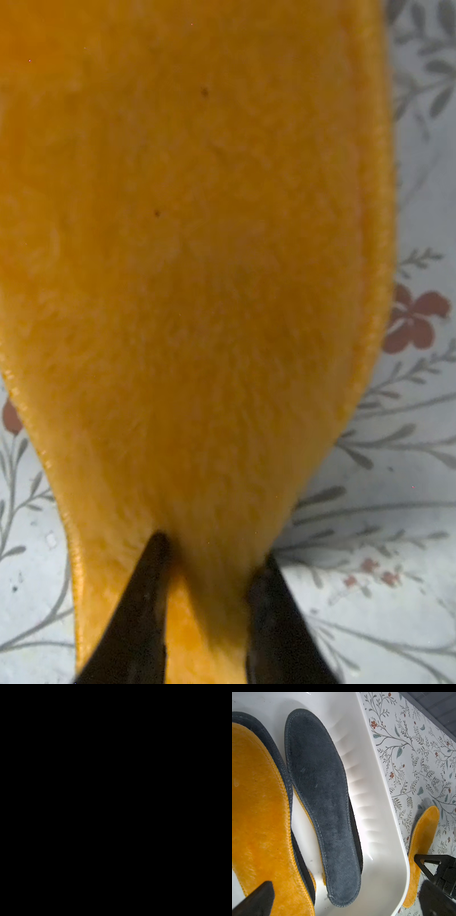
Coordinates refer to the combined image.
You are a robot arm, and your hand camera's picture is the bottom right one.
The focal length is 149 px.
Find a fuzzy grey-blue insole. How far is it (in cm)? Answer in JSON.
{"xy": [319, 797], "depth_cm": 20.0}
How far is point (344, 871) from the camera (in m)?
0.212
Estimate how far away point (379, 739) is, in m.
0.313
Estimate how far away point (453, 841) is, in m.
0.492
